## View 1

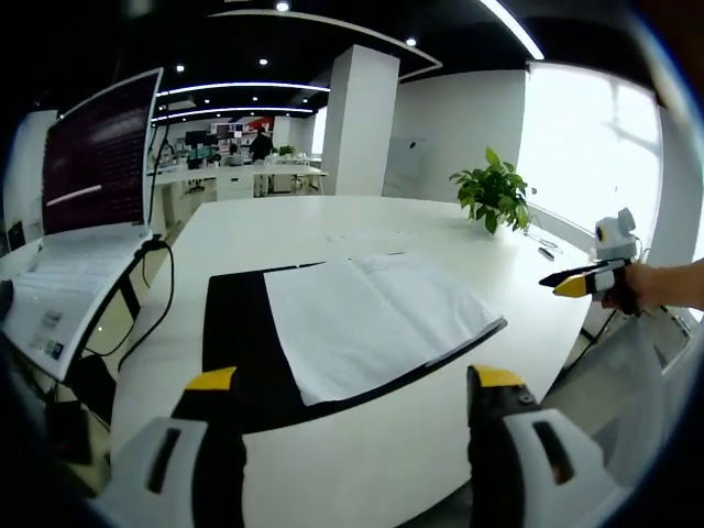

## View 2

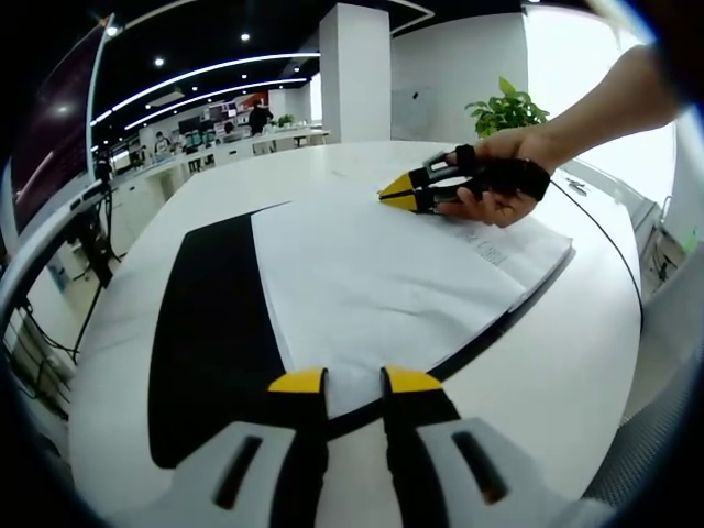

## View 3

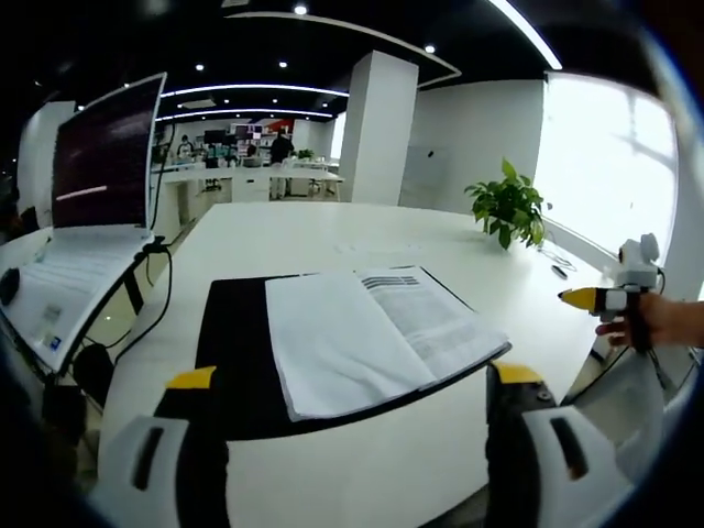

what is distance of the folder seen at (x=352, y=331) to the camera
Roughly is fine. 34 cm.
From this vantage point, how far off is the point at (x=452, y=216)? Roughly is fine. 137 cm.
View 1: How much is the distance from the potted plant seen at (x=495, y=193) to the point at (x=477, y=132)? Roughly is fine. 225 cm.
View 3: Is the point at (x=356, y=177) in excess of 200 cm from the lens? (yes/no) Yes.
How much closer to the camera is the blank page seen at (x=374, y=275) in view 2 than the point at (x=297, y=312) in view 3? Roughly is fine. 17 cm.
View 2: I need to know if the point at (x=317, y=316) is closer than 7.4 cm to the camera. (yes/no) No.
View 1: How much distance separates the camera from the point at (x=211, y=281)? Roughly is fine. 38 cm.
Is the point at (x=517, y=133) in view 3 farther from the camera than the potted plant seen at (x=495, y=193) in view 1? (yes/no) Yes.
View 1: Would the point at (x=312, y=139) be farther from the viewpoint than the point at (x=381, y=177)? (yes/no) Yes.
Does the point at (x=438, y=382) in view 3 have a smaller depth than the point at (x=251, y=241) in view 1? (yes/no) Yes.
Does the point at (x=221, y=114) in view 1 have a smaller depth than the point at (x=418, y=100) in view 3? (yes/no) No.
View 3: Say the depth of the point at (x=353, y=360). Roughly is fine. 29 cm.
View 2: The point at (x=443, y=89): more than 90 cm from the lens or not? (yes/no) Yes.
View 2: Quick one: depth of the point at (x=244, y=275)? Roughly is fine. 20 cm.
